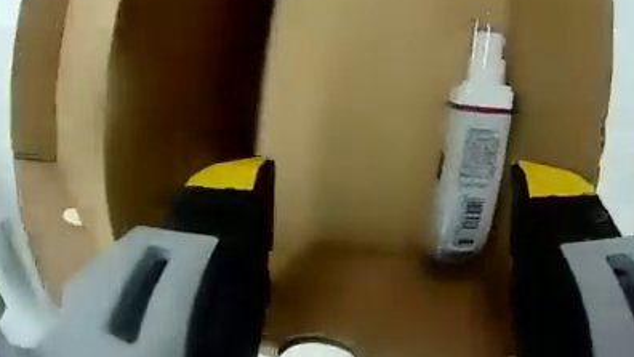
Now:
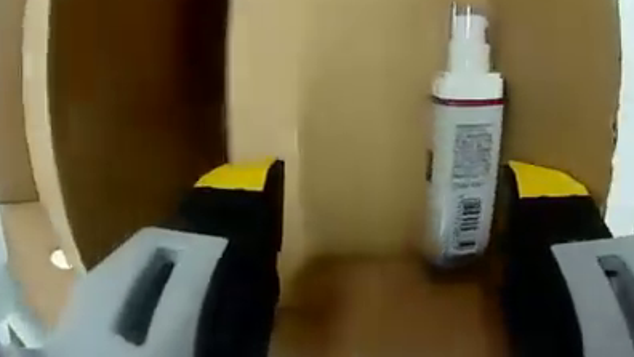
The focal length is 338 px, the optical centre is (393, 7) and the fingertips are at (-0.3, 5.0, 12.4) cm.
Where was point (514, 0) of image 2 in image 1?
[530, 22]
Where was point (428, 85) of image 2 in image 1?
[446, 92]
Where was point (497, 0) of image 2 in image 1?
[515, 21]
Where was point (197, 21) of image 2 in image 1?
[244, 19]
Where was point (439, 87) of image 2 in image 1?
[456, 94]
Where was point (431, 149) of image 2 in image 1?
[443, 149]
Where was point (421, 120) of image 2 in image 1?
[436, 122]
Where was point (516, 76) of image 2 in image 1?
[526, 89]
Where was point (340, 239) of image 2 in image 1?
[344, 227]
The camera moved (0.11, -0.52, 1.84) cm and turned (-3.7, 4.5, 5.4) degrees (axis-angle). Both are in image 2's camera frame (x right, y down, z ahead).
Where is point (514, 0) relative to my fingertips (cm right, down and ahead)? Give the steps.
In image 1: (530, 22)
Lens distortion: too large to triangulate
Estimated depth: about 13.4 cm
Right of the camera: about 5.0 cm
Down from the camera: about -0.3 cm
From the fingertips = (right, down, depth) - fingertips = (5.0, -0.3, 13.4) - (-0.3, 5.0, 12.4) = (5.3, -5.3, 1.0) cm
Is that point where the fingertips would close? no
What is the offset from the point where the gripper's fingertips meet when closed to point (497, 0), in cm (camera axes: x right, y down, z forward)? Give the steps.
In image 1: (515, 21)
Lens distortion: too large to triangulate
Estimated depth: about 15.2 cm
Right of the camera = (x - centre x) * depth / focal length = (497 - 393) * 15.2 / 338 = 4.7 cm
Down from the camera = (y - centre y) * depth / focal length = (0 - 7) * 15.2 / 338 = -0.3 cm
From the fingertips = (right, down, depth) - fingertips = (4.7, -0.3, 15.2) - (-0.3, 5.0, 12.4) = (5.0, -5.3, 2.8) cm
Is that point where the fingertips would close? no
